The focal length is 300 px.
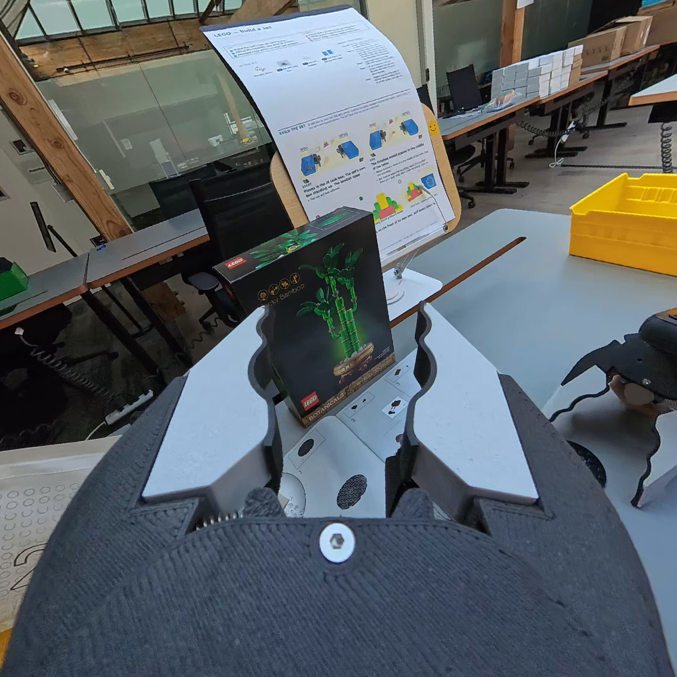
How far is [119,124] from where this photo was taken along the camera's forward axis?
2.985 meters

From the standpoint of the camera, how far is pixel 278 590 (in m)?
0.046

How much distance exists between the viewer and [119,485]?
0.065 meters

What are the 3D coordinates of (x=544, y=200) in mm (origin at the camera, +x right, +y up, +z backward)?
(1890, 1272, -2680)

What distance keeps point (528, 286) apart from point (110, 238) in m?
2.629

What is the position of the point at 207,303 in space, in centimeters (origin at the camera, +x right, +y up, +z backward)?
(-113.3, 31.6, -267.8)

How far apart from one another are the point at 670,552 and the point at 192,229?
6.251ft

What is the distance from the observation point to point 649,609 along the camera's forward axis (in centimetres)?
4.5

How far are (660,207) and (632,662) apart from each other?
0.914 metres

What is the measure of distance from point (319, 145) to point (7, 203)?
14.574 ft

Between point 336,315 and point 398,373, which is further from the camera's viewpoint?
point 398,373

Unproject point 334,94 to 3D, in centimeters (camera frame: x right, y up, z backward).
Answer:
(-0.4, 38.4, -46.5)

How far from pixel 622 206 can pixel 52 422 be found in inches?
111.29

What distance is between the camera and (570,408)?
33.5 cm

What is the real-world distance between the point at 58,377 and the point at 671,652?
272.7cm

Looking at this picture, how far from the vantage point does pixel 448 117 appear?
8.809 feet

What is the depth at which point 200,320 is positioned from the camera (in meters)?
2.288

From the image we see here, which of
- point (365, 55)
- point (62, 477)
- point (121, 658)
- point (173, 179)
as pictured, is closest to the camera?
point (121, 658)

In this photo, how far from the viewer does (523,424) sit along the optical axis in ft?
0.243

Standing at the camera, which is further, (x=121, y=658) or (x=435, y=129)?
(x=435, y=129)

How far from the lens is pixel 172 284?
318.4 centimetres

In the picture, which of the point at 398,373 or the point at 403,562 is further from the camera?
the point at 398,373

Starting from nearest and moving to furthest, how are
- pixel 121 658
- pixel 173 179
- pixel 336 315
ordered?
pixel 121 658 < pixel 336 315 < pixel 173 179
